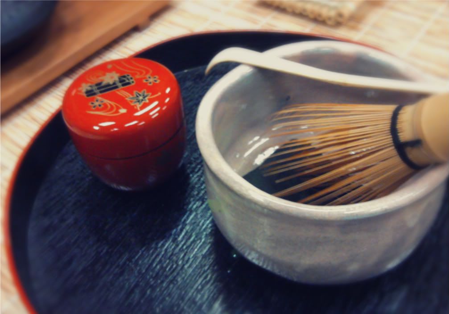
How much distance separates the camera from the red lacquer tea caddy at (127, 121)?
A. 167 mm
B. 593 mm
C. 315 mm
C
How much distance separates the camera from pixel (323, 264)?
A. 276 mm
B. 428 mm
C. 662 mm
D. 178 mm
A
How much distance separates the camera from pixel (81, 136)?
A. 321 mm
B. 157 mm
A
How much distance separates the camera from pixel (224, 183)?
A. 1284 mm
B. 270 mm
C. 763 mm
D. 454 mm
B
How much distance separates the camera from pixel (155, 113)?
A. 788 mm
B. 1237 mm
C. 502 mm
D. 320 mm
D
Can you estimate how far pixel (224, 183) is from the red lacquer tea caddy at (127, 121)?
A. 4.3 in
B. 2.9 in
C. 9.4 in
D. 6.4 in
B
